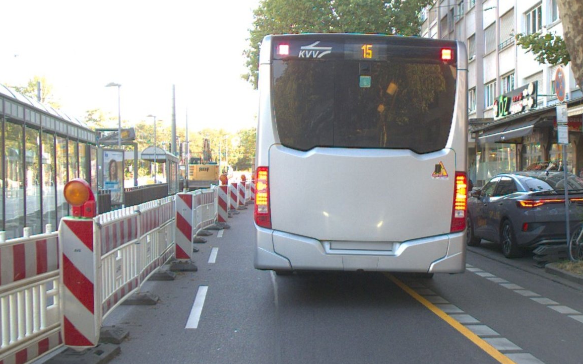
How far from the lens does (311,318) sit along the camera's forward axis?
29.2ft

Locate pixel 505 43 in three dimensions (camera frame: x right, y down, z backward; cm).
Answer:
(1048, -647, -3908)

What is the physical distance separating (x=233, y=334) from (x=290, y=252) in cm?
140

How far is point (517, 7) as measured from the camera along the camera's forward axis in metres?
36.5

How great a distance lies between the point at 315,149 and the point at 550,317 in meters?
3.21

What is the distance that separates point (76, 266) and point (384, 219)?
371 centimetres

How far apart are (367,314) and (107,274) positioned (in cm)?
298

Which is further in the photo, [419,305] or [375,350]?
[419,305]

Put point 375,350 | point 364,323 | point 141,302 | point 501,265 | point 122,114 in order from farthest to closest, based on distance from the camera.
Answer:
1. point 122,114
2. point 501,265
3. point 141,302
4. point 364,323
5. point 375,350

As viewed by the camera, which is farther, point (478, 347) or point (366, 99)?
point (366, 99)

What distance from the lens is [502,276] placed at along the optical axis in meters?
12.7

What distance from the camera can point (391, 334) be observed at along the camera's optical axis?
815 centimetres

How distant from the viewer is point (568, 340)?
25.2ft

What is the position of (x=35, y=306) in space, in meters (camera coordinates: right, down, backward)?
(-1.93, 0.90, -6.38)

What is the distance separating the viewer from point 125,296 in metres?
9.11

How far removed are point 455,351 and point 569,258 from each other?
283 inches

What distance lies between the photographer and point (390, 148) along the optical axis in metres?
9.17

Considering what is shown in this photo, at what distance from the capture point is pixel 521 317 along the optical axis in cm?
890

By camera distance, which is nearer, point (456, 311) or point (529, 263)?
point (456, 311)

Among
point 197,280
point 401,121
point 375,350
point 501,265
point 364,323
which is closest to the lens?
point 375,350

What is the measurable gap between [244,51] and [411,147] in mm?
41578

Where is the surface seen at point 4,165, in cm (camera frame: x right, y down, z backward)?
(-462, -25, -1365)

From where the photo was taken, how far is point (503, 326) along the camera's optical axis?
27.6 ft
